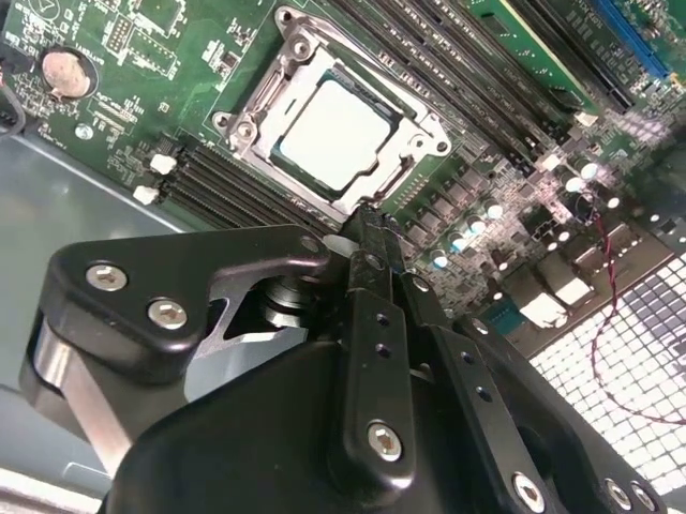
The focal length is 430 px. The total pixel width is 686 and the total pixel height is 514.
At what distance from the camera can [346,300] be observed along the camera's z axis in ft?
0.323

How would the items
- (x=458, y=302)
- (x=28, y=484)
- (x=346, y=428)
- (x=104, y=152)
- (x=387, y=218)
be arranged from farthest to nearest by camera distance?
1. (x=458, y=302)
2. (x=104, y=152)
3. (x=387, y=218)
4. (x=28, y=484)
5. (x=346, y=428)

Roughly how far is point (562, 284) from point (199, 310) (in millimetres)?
214

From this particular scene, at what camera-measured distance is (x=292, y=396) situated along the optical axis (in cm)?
7.1

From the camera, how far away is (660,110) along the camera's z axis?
204 millimetres

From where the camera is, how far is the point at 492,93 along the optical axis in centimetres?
19.8

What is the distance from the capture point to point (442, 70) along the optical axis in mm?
191

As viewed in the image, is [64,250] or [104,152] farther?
[104,152]

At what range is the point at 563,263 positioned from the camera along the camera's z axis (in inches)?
9.30

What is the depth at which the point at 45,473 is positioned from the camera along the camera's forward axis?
0.114 meters

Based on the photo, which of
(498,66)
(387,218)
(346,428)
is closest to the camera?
(346,428)

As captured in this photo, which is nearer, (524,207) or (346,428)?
(346,428)

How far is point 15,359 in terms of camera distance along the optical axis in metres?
0.139

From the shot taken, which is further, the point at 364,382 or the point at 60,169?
the point at 60,169

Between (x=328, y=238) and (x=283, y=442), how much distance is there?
0.242 feet

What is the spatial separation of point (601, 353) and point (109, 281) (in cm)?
22.6

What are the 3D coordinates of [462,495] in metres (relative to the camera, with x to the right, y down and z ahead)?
(0.019, 0.038, 0.067)

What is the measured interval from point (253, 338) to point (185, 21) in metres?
0.152

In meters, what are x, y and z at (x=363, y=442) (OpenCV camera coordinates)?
(0.003, 0.027, 0.061)

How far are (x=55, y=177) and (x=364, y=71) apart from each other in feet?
0.513

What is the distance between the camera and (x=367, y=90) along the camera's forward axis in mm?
194

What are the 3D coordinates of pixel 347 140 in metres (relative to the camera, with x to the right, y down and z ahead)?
(0.003, -0.055, 0.204)

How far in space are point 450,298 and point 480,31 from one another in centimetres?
15.1
